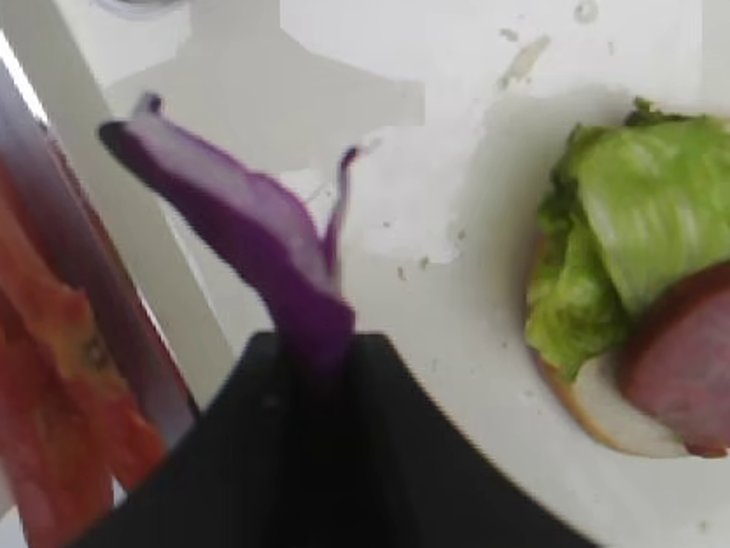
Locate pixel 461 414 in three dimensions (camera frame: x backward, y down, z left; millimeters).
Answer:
(-245, 39, -27)

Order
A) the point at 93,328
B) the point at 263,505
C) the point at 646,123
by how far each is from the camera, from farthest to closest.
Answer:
the point at 646,123 > the point at 93,328 > the point at 263,505

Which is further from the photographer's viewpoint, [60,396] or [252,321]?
[252,321]

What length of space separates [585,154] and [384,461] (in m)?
0.127

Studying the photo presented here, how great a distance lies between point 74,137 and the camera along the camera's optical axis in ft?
0.660

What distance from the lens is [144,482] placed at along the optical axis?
8.1cm

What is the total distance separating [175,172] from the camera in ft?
0.360

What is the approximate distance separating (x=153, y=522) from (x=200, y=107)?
146mm

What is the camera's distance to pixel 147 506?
76mm

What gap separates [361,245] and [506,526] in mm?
153

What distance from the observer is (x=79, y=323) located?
0.166m

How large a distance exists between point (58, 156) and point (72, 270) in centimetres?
3.7

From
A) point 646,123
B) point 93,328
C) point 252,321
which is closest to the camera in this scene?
point 93,328

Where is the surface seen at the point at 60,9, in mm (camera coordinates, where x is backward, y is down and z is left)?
(-191, -61, 70)

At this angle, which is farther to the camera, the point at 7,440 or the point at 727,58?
the point at 727,58

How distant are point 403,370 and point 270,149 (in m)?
0.116

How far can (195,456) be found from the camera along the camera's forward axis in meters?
0.085

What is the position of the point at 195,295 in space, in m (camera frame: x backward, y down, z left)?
(-0.221, 0.005, 0.044)

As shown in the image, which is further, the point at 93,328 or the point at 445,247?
the point at 445,247

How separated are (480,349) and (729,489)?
3.57 inches

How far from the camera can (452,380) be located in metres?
0.241

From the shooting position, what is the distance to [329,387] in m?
0.111

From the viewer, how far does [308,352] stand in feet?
0.366
